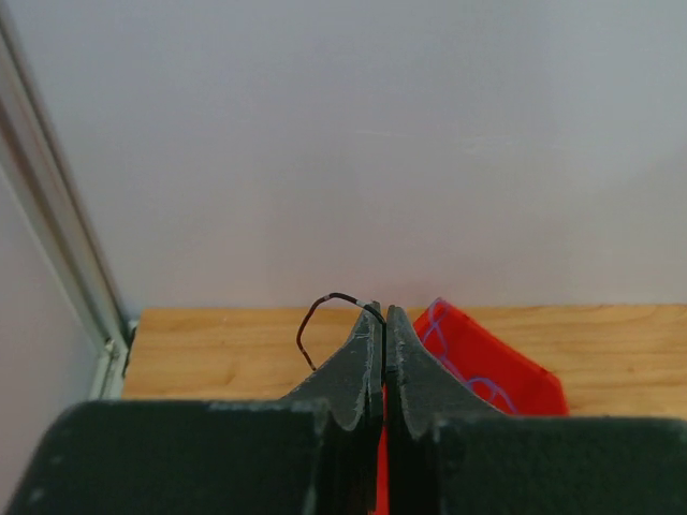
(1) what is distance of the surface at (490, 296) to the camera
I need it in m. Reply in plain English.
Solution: It's about 0.552 meters away.
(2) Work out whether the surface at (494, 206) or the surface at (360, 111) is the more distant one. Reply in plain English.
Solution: Farther: the surface at (494, 206)
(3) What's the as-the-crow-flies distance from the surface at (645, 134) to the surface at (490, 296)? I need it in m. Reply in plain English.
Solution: The distance is about 0.244 meters.
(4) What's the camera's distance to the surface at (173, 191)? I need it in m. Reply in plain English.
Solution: Its depth is about 0.409 meters.
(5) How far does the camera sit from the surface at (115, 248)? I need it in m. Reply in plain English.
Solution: Looks like 0.453 meters.
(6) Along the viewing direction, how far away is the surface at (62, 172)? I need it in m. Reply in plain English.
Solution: Roughly 0.382 meters from the viewpoint.
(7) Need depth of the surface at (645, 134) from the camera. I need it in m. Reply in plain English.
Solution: The camera is 0.391 meters from the surface at (645, 134).
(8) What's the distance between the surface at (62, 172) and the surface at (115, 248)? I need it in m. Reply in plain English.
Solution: It's about 0.092 meters.
